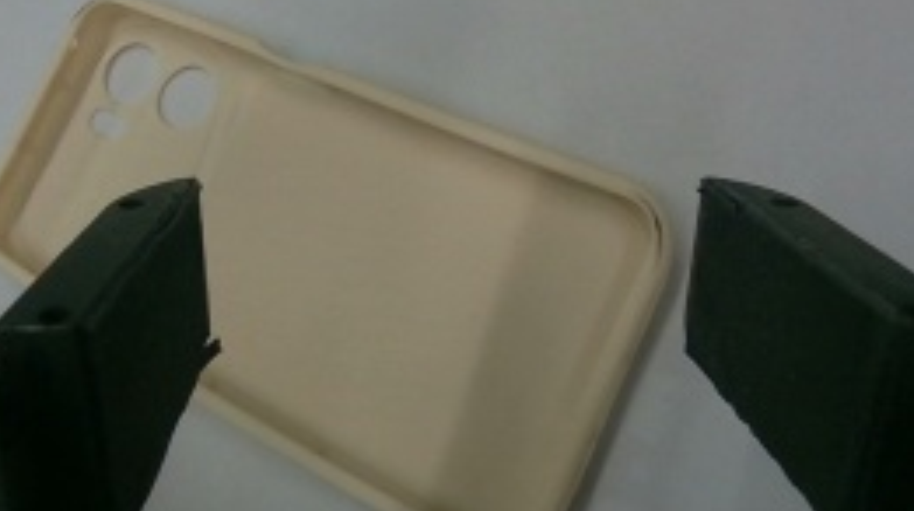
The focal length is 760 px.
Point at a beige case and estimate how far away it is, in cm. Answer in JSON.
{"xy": [435, 264], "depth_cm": 16.7}
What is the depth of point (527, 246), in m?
0.161
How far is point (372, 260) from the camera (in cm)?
17.2
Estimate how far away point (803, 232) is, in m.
0.078
